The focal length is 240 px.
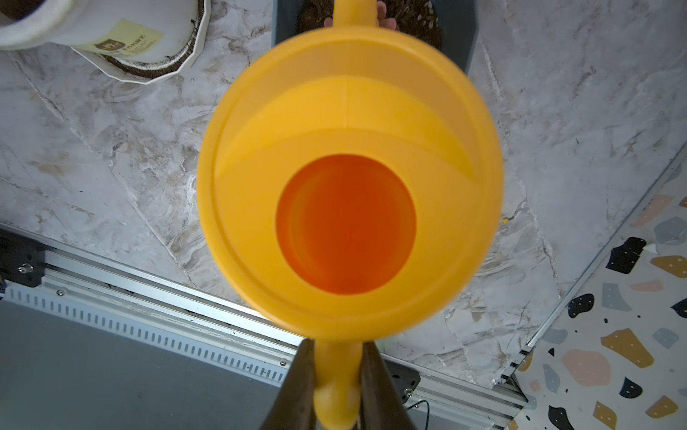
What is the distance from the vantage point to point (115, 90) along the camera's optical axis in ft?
0.932

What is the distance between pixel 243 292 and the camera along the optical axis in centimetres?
6.2

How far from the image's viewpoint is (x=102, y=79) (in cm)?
28.1

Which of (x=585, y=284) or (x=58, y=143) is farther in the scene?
(x=585, y=284)

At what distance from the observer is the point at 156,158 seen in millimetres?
307

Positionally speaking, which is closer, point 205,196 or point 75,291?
point 205,196

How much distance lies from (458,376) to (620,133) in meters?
0.405

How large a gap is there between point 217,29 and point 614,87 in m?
0.462

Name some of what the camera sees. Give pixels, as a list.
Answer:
- yellow watering can [350, 187]

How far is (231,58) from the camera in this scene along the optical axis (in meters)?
0.273

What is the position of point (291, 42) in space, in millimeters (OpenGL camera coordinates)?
(-13, 43, -65)

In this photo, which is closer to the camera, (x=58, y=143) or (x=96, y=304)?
(x=58, y=143)

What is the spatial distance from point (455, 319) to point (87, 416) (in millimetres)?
696

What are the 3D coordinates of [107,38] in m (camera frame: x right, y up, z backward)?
(-0.185, 0.131, -0.193)

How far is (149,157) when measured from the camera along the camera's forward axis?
0.308 meters

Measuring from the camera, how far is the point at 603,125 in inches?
11.66

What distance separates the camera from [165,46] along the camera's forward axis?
0.793 feet

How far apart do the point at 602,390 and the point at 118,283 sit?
744 millimetres
